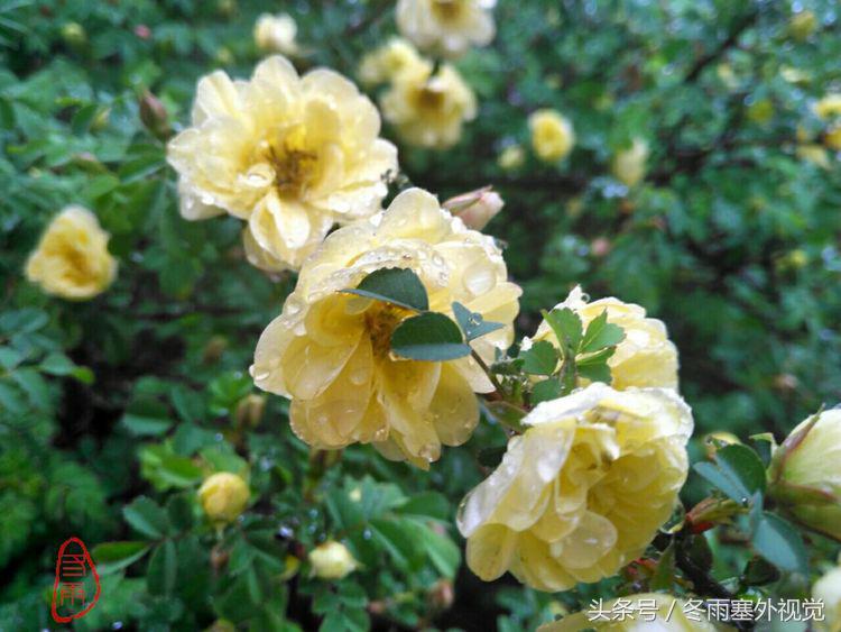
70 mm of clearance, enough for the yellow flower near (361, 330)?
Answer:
Yes
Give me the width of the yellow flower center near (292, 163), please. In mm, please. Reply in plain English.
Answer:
The yellow flower center near (292, 163) measures 15 mm across.
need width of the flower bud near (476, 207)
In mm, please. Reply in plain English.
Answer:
The true width of the flower bud near (476, 207) is 8 mm.
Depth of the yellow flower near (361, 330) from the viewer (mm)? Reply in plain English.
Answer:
The depth of the yellow flower near (361, 330) is 157 mm.
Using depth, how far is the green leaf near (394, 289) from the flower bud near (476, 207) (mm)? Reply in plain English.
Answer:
In the real scene, the green leaf near (394, 289) and the flower bud near (476, 207) are separated by 45 mm, point to point.
